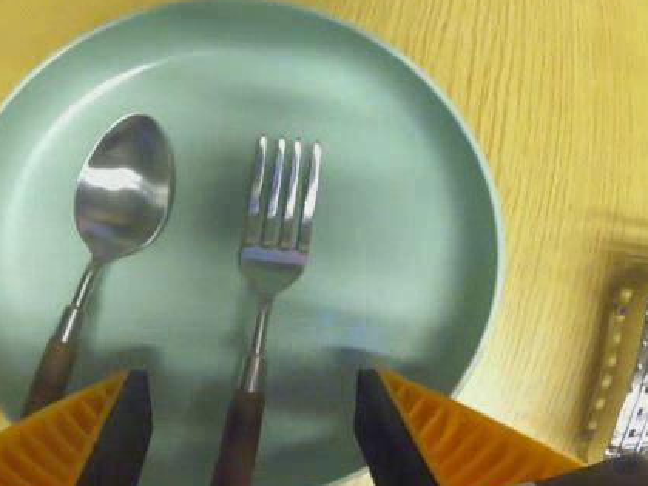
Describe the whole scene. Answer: A round pale green plate sits on a light wood-grain surface, with a metal spoon and a fork lying on it, both with dark brown handles. Orange and black gripper fingers reach in from the bottom of the view. Part of a metallic object with a yellowish, bumpy edge shows at the right.
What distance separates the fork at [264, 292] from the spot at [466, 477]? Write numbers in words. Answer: Eleven centimetres
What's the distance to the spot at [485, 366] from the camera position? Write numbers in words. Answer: Nineteen centimetres
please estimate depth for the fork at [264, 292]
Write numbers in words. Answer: Eighteen centimetres
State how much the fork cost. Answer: Can't tell from the photo.
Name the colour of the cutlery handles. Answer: Dark brown.
